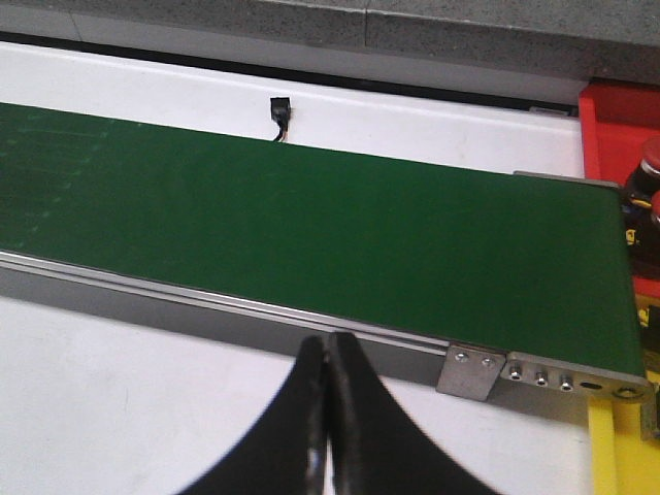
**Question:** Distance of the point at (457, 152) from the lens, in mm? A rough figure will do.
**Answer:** 502 mm

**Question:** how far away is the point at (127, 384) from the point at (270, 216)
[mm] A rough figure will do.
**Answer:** 158 mm

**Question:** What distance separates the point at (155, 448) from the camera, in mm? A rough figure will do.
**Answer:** 338 mm

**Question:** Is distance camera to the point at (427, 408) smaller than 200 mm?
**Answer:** no

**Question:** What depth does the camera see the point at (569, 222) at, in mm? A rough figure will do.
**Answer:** 354 mm

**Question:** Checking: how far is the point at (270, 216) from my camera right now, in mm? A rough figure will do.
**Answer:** 367 mm

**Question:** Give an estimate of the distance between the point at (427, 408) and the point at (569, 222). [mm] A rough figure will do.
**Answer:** 162 mm

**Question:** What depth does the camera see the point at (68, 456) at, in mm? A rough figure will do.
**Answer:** 337 mm

